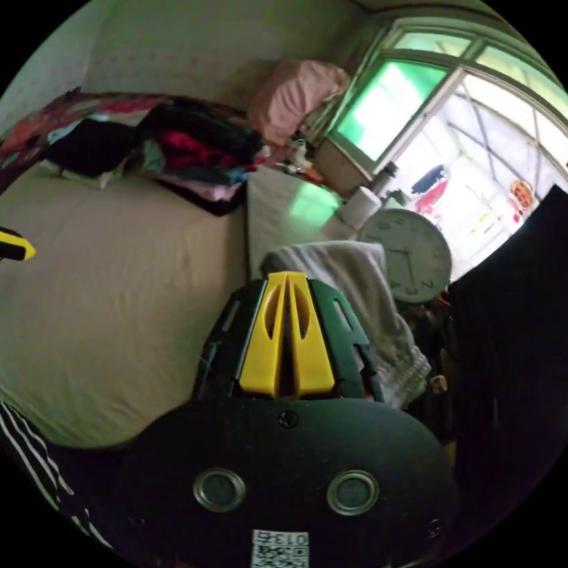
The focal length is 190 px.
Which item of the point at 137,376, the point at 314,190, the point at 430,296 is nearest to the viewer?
the point at 137,376

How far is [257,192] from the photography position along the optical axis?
0.578 m

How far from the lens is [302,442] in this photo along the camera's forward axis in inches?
1.60

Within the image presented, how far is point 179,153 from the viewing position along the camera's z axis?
13.95 inches

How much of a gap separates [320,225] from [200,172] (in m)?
0.427

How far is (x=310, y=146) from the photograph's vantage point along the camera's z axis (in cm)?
145.6

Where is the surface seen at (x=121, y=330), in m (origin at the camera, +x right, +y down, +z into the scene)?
(-0.297, 0.088, 0.267)

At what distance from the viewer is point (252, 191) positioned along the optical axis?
0.566 m

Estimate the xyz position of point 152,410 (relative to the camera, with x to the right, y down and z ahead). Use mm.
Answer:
(-219, 213, 230)

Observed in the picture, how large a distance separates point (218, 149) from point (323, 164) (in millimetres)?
1291

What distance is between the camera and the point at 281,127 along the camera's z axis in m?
1.303

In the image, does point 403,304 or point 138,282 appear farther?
point 403,304

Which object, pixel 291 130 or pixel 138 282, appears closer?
pixel 138 282

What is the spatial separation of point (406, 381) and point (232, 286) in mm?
409

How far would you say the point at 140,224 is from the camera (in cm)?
38.0

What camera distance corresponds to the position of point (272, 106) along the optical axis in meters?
1.147

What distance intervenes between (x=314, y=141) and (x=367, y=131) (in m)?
0.488

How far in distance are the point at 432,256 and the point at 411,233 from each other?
0.113 metres

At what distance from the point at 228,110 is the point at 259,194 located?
187.9cm

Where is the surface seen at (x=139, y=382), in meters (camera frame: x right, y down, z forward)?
(-0.246, 0.170, 0.244)

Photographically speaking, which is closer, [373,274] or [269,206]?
[373,274]

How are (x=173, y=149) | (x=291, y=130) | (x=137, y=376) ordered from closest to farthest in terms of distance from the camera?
1. (x=137, y=376)
2. (x=173, y=149)
3. (x=291, y=130)

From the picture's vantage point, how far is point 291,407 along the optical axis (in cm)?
5.0
